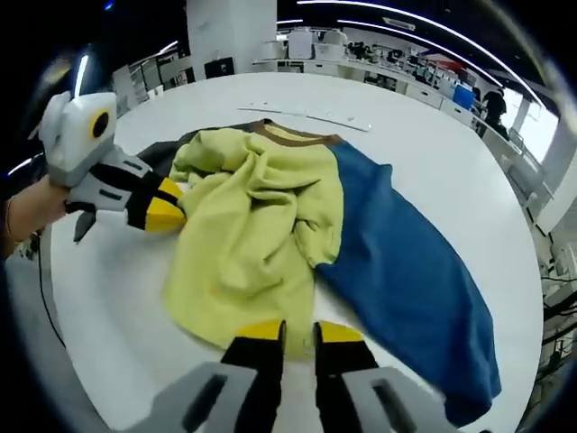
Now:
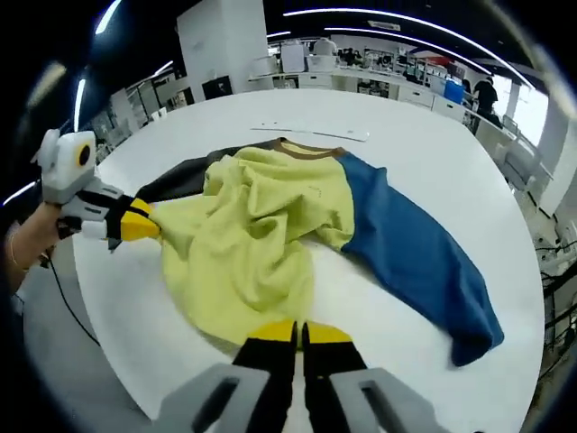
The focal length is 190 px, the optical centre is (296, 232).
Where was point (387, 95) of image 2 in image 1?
[394, 91]
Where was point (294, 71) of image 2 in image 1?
[300, 58]
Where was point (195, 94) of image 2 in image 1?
[196, 73]
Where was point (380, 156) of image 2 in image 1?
[382, 150]
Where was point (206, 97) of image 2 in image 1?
[207, 77]
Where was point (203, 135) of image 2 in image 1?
[189, 114]
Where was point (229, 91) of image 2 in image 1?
[231, 72]
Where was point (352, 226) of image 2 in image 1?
[340, 240]
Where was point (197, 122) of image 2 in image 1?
[188, 100]
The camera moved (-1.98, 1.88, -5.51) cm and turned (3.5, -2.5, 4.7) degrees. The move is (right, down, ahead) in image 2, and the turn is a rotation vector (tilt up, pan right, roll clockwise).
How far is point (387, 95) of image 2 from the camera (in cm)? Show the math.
In image 1: (394, 91)
Lens distortion: too large to triangulate
Depth ≈ 290.6 cm
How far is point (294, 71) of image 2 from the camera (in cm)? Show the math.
In image 1: (300, 58)
Lens distortion: too large to triangulate
Depth ≈ 158.7 cm
